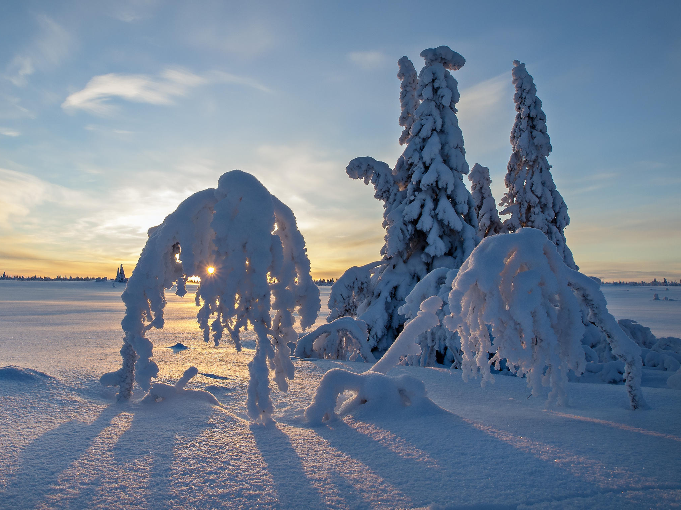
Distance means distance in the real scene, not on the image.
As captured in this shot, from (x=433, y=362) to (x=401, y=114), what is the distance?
901 centimetres

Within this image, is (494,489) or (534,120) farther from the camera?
(534,120)

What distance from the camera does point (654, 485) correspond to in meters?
2.37

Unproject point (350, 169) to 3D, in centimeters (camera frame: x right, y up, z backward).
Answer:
(35, 308, -1263)

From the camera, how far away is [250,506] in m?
2.17

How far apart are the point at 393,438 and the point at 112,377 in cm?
354

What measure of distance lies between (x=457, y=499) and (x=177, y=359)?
6.36 m

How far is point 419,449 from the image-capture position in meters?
2.94

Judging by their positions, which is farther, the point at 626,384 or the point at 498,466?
the point at 626,384

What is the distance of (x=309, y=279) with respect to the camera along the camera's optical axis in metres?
4.24

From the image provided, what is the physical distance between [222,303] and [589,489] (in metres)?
3.33

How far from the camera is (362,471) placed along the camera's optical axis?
8.56ft

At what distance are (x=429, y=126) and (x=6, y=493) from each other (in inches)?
490

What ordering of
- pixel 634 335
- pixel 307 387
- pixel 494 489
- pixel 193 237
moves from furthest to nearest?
1. pixel 634 335
2. pixel 307 387
3. pixel 193 237
4. pixel 494 489

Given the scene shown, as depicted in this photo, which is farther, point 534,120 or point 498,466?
point 534,120

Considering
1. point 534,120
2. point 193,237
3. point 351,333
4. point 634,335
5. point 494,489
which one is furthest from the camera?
point 534,120

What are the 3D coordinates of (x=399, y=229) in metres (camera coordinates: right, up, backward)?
(1.99, 0.84, -11.74)

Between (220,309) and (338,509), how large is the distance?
2.19 metres

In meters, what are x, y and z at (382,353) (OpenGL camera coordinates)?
(1.39, -3.28, -11.55)

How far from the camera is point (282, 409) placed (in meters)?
4.27

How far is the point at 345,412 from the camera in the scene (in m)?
3.85

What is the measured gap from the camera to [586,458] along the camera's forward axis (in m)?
2.76

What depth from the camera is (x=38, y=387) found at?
14.2 ft
